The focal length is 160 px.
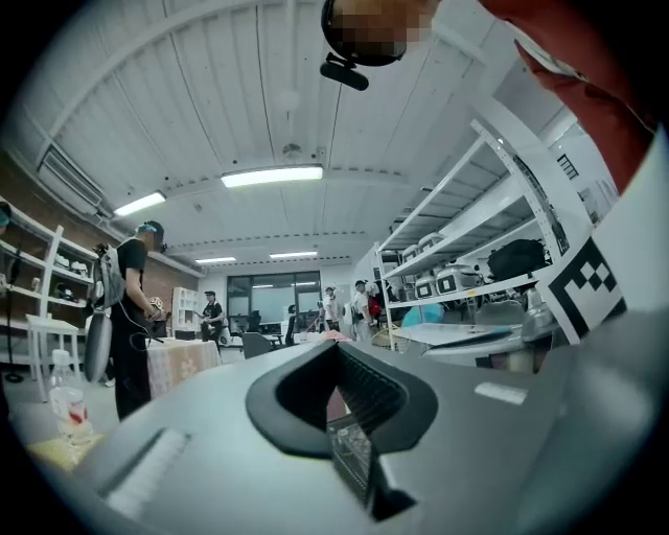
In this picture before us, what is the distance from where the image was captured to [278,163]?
5.911 ft

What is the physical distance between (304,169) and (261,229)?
199.4 centimetres

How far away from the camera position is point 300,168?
5.126 ft

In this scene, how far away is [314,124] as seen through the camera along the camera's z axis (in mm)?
1392

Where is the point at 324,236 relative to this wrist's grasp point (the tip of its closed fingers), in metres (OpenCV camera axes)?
(-0.230, -0.757, 3.762)

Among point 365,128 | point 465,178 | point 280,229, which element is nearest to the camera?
point 465,178

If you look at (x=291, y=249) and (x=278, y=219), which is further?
(x=291, y=249)

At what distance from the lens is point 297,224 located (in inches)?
127.58

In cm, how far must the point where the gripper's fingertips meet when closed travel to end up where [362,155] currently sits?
237.7

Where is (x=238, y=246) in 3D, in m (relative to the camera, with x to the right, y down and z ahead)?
(-2.278, -0.453, 3.454)

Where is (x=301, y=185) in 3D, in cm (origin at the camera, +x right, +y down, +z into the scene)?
(-49.0, -122.3, 224.8)

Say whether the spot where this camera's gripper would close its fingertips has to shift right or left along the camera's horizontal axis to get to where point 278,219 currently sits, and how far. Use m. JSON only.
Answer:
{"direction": "left", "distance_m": 1.094}

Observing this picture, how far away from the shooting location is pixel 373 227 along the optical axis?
12.803ft

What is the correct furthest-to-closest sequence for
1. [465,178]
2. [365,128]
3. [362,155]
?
1. [362,155]
2. [365,128]
3. [465,178]

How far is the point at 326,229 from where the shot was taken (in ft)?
12.060

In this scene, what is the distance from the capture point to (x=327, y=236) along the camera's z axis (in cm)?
389.0

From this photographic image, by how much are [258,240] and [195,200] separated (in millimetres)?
1765

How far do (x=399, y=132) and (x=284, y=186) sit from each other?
1759 millimetres

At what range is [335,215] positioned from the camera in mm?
3195

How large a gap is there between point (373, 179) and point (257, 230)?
8.159ft

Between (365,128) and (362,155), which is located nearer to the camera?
(365,128)

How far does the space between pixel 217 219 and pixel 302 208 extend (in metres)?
1.626

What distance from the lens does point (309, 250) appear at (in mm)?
4316

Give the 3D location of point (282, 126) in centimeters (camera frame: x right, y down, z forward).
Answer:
(-55.2, -150.6, 134.7)

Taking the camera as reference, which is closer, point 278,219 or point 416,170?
point 416,170

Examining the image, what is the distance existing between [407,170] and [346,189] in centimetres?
104.7
